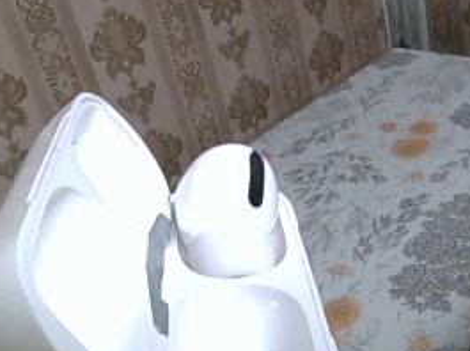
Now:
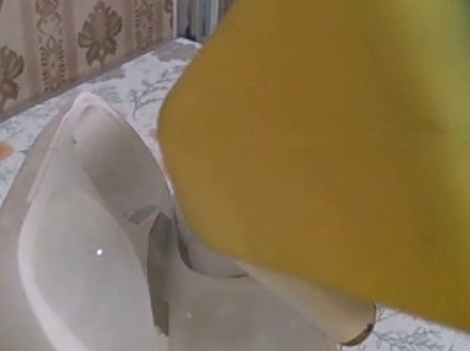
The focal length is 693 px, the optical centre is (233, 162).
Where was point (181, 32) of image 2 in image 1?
[396, 44]
